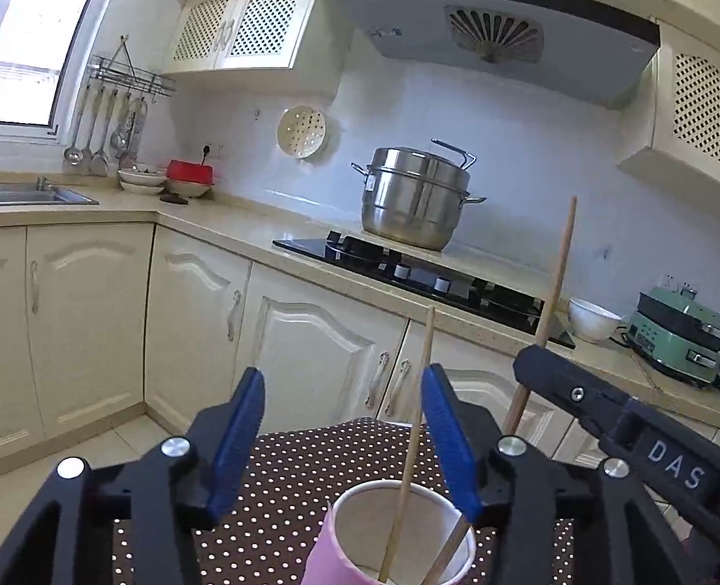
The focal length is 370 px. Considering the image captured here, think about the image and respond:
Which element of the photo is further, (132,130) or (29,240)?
(132,130)

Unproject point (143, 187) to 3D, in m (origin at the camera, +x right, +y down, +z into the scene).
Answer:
(-0.823, -0.399, 1.202)

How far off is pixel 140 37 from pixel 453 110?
1.272m

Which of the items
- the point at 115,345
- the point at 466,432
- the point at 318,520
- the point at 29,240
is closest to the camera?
the point at 466,432

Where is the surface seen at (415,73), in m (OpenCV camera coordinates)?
(0.206, -0.776, 1.149)

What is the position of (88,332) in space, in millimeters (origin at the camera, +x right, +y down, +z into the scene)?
(-757, 119, 834)

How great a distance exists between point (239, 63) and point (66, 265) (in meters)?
0.888

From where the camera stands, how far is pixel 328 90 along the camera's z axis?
1.219 m

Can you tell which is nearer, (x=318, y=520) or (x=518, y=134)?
(x=318, y=520)

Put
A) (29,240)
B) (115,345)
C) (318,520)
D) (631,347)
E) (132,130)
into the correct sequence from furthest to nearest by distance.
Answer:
1. (132,130)
2. (115,345)
3. (631,347)
4. (29,240)
5. (318,520)

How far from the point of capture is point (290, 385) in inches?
34.73

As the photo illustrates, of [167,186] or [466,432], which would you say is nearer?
[466,432]

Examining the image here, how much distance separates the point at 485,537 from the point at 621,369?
0.541 m

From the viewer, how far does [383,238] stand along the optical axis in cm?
94.9

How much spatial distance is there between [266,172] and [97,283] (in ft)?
2.703

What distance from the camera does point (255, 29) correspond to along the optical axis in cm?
103.6

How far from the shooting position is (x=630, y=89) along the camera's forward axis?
725 mm

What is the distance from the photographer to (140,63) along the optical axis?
1094mm

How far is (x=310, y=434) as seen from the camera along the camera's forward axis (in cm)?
36.7

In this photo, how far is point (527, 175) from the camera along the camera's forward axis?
42.05 inches

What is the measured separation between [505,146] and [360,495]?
1173 mm

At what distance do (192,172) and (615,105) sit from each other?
1.598 m

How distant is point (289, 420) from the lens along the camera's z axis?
90.4 centimetres
